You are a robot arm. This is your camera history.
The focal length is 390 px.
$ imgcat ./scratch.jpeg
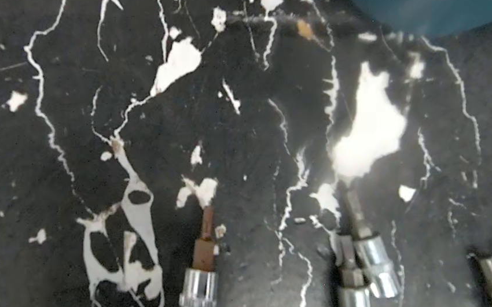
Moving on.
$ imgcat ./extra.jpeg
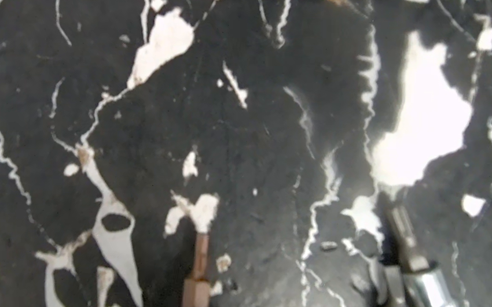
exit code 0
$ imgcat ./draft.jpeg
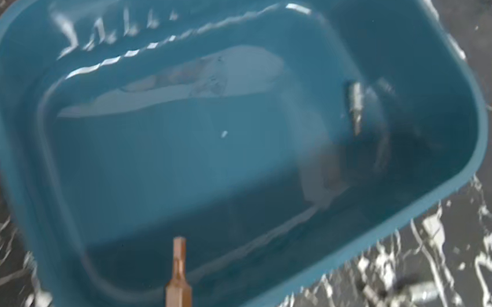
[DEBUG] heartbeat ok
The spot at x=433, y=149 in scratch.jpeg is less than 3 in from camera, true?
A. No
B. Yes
A
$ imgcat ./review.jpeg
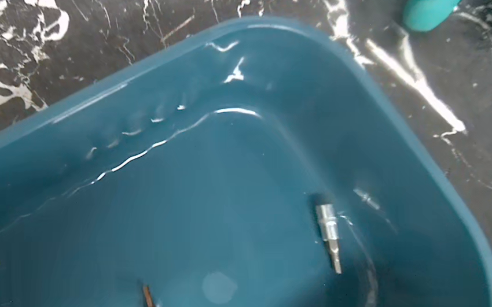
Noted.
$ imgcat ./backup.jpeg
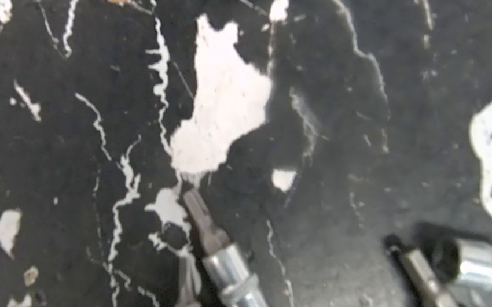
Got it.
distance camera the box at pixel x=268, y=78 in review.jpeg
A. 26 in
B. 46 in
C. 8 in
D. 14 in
C
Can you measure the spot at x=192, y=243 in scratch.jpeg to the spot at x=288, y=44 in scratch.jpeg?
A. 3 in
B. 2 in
A
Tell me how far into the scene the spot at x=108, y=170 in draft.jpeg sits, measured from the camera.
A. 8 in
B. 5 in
A
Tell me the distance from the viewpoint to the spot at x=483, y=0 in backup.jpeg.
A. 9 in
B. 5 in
B
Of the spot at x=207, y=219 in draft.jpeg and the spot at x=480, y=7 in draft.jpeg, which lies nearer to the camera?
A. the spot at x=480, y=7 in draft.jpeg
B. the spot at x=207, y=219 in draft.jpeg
B
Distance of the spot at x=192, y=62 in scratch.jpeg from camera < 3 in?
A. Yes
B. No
B
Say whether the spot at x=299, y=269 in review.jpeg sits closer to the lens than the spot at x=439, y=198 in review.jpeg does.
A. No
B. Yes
A
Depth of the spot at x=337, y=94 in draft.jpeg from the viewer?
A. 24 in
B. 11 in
B
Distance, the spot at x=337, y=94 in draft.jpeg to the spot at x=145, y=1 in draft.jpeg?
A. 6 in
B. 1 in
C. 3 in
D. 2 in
A
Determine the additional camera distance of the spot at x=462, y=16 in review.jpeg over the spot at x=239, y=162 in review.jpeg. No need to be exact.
4 in
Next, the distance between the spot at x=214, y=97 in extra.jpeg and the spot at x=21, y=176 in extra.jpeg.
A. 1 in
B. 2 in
B
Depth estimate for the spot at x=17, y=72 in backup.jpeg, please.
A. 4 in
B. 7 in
A
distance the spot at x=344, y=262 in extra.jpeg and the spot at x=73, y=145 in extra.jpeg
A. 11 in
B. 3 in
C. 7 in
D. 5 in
B
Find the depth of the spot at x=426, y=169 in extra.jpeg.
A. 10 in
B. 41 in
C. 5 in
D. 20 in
C
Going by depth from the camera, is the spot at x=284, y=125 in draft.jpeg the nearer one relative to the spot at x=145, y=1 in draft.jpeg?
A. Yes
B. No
B
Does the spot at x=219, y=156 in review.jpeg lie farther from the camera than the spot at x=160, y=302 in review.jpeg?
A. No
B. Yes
B
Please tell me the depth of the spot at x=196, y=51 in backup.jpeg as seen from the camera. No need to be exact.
4 in
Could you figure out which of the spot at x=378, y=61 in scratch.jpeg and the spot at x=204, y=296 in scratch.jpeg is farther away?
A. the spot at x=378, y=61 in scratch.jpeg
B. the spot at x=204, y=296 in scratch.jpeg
A
